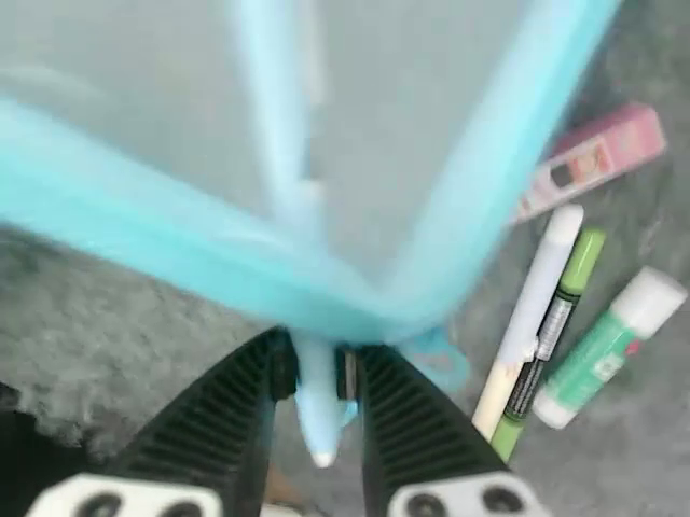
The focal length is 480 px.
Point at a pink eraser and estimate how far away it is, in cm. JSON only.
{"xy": [615, 144], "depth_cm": 17.1}
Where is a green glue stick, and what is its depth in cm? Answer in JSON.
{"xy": [652, 295], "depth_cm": 20.3}
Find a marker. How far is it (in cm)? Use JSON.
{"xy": [554, 248], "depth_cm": 19.9}
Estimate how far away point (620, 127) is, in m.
0.17
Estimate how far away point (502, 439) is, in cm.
24.3
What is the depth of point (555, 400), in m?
0.23
